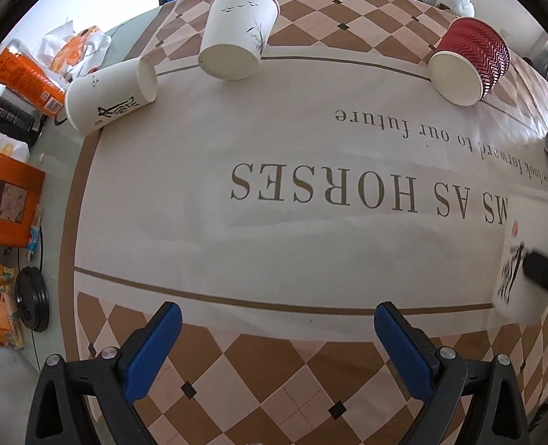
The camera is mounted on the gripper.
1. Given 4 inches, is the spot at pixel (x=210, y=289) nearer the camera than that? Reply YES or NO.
NO.
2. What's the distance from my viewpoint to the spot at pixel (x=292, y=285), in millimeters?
157 millimeters.
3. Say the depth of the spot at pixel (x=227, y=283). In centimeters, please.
16.2 centimeters.
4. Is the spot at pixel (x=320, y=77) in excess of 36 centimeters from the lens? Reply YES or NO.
NO.
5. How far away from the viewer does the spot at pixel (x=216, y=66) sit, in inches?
6.8 inches.
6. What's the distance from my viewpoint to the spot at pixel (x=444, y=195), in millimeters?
156 millimeters.
